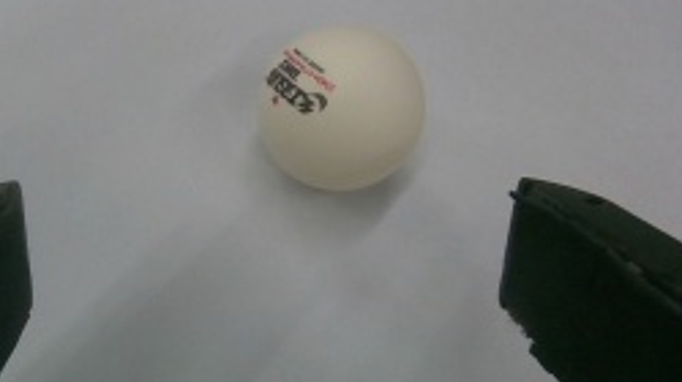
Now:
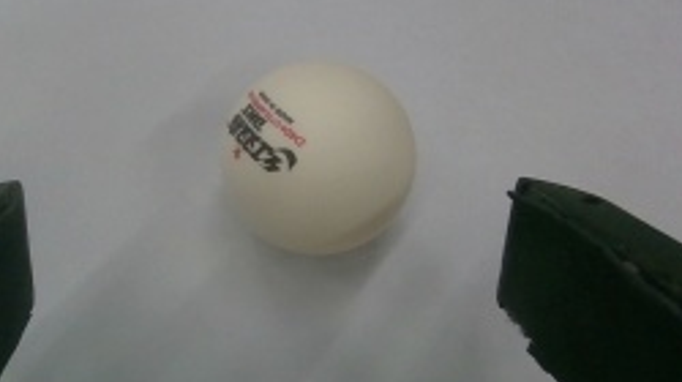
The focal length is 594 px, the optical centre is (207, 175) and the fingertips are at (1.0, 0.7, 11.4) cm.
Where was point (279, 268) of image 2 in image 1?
[305, 207]
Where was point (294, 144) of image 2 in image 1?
[325, 89]
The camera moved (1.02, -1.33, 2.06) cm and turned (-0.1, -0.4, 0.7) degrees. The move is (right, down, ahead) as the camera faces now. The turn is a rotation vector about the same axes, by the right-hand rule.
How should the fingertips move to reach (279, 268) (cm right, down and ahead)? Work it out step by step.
Same point in image 1: (305, 207)
Lens distortion: small
With the camera's turn undone = (305, 207) rotated by (0.1, 0.4, -0.7) degrees = (310, 205)
Disparity in y = 205 - 268 = -63 px
Pixels from centre = 205 - 175 = 30 px
Depth = (focal length × move down - pixels from centre × move ahead) / disparity = (594 × (-1.33) - 30 × 2.06) / (-63) = (-790.02 - 61.8) / (-63) = -851.82 / (-63) = 13.5 cm
Right of the camera = (x - centre x) × depth / focal length = (279 - 207) × 13.5 / 594 = 1.6 cm
Down from the camera = (y - centre y) × depth / focal length = (268 - 175) × 13.5 / 594 = 2.1 cm
From the fingertips = (right, down, depth) - fingertips = (1.6, 2.1, 13.5) - (1.0, 0.7, 11.4) = (0.6, 1.4, 2.1) cm
Is that point where the fingertips would close? no
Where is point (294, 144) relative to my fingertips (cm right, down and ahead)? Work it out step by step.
Same point in image 1: (325, 89)
Lens distortion: small
With the camera's turn undone = (325, 89) rotated by (0.1, 0.4, -0.7) degrees = (328, 86)
Disparity in y = 86 - 144 = -58 px
Pixels from centre = 86 - 175 = -89 px
Depth = (focal length × move down - pixels from centre × move ahead) / disparity = (594 × (-1.33) - (-89) × 2.06) / (-58) = (-790.02 - (-183.34)) / (-58) = -606.68 / (-58) = 10.5 cm
Right of the camera = (x - centre x) × depth / focal length = (294 - 207) × 10.5 / 594 = 1.5 cm
Down from the camera = (y - centre y) × depth / focal length = (144 - 175) × 10.5 / 594 = -0.5 cm
From the fingertips = (right, down, depth) - fingertips = (1.5, -0.5, 10.5) - (1.0, 0.7, 11.4) = (0.5, -1.2, -0.9) cm
Is that point where the fingertips would close? maybe
